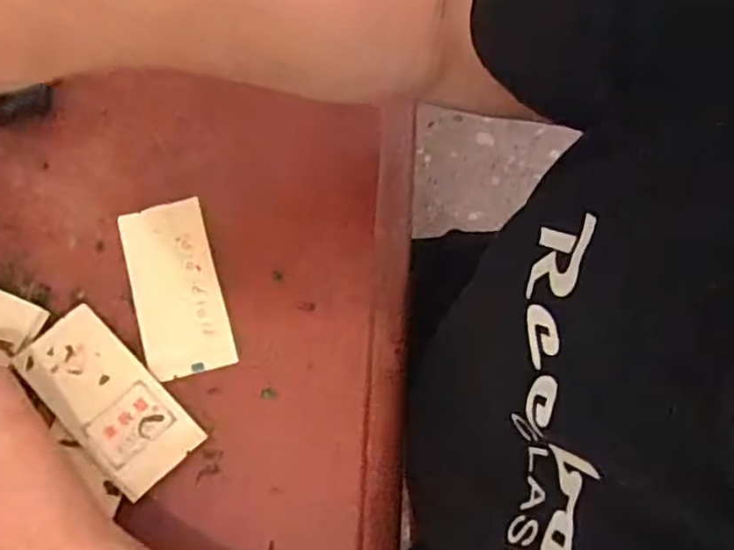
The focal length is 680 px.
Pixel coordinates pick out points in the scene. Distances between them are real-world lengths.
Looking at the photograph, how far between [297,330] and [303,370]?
1.00 inches

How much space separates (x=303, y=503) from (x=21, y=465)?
0.515 ft

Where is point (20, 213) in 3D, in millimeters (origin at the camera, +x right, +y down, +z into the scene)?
(-227, -40, 458)

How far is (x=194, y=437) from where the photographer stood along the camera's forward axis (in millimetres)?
395

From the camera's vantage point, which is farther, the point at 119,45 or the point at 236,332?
the point at 236,332

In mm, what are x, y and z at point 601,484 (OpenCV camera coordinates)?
(88, 79, 253)

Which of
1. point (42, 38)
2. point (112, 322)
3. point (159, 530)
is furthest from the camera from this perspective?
point (112, 322)

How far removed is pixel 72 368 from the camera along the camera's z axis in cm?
39.8

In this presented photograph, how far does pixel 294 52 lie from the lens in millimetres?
382

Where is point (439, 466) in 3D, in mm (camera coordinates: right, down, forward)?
(45, 118, 416)

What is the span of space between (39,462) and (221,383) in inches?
5.01

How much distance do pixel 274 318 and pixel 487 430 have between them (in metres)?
0.151

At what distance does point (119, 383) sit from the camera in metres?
0.400

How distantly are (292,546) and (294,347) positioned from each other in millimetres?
116

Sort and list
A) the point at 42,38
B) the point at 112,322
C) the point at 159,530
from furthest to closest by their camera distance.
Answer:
1. the point at 112,322
2. the point at 159,530
3. the point at 42,38

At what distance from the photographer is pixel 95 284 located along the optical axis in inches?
17.14

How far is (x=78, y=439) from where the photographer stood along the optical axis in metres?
0.387

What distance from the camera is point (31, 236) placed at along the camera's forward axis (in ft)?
1.485

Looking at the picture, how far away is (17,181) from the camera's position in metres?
0.465

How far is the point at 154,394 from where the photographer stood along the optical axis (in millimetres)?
400

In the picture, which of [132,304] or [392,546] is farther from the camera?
[132,304]

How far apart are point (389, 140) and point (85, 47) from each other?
0.614 ft

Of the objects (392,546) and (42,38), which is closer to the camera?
(42,38)
